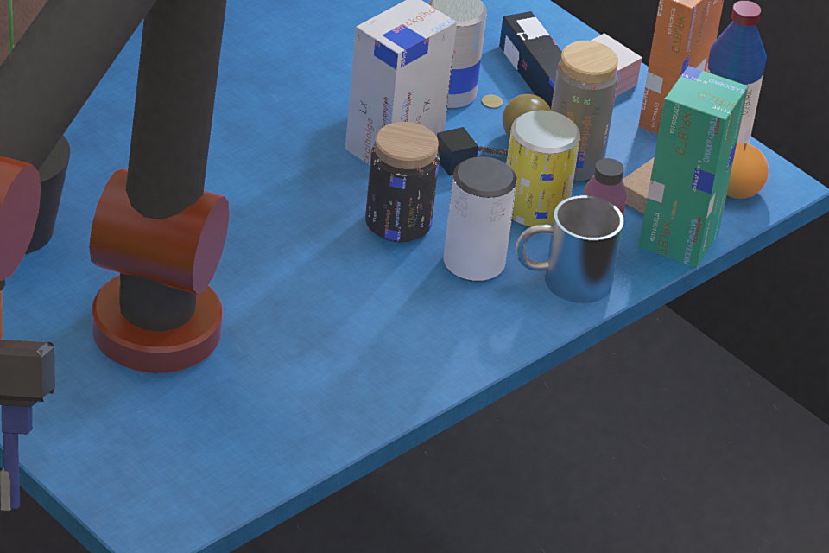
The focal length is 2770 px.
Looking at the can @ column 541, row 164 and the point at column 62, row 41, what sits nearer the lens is the point at column 62, row 41.
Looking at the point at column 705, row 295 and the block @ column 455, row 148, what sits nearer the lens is the block @ column 455, row 148.
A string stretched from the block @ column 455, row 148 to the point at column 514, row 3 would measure 0.35m.
